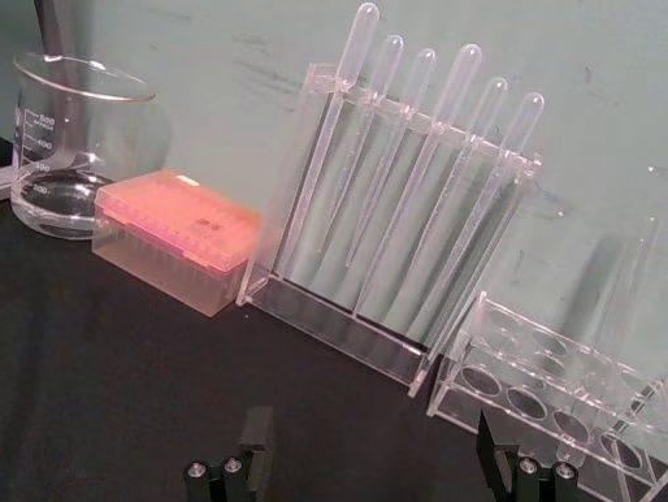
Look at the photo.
Need the closer of point (242, 302) and point (137, 415) to the camera.
Point (137, 415).

Compare point (43, 470) with point (664, 301): which one is closer to the camera?
Point (43, 470).

dist point (449, 126) to point (242, 302)?
20.0 cm.

What's the range from the camera to point (449, 126)?
34.4 cm.

Point (43, 470) is how far from point (664, 301)?
40.0 cm.

Give me the depth of point (433, 333).
42.9 cm.

